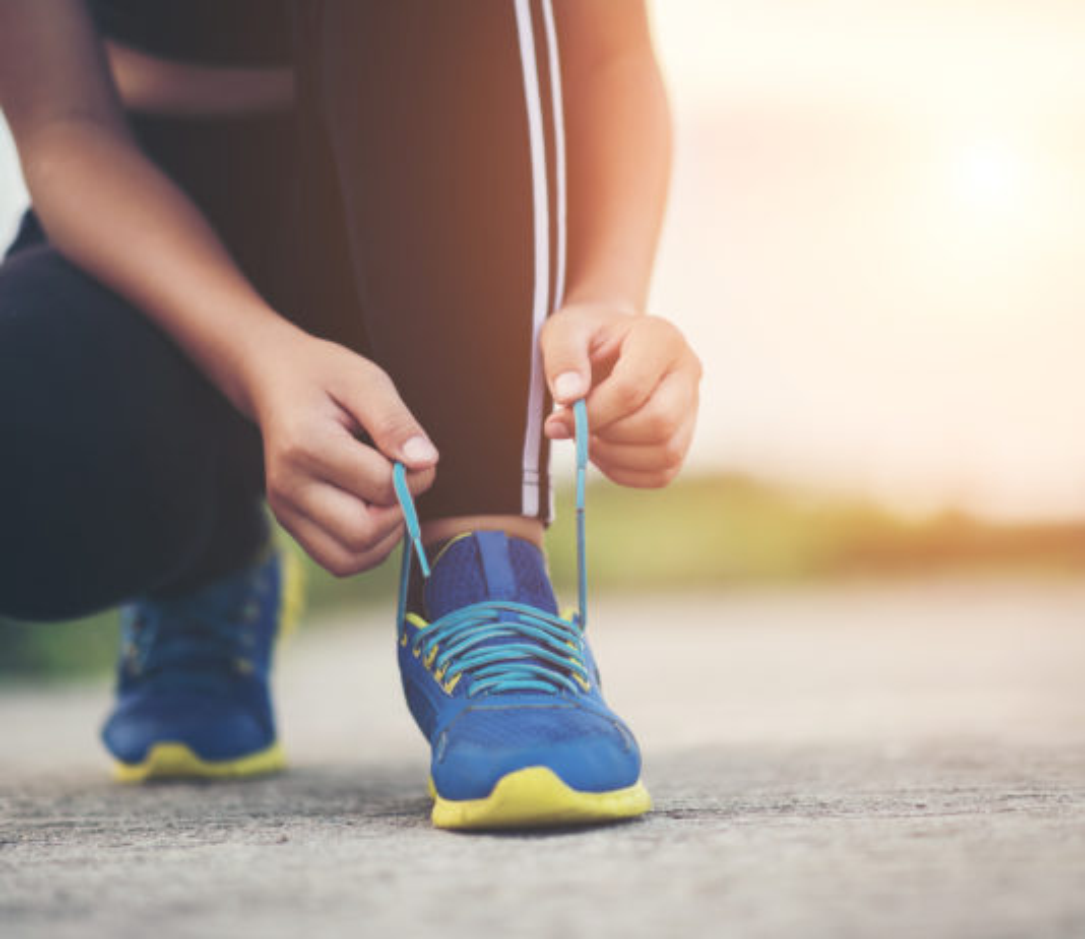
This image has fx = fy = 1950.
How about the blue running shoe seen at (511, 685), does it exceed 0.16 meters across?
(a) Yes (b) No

b

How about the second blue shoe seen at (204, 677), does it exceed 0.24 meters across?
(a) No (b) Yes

a

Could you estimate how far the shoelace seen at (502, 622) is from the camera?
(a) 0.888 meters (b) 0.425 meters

a

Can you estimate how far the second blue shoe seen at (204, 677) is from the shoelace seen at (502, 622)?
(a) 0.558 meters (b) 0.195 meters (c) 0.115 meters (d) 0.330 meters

d

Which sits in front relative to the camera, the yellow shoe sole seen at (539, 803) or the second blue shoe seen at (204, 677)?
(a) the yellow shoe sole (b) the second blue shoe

a

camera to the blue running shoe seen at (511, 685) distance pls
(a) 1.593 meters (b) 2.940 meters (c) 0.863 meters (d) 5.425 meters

c

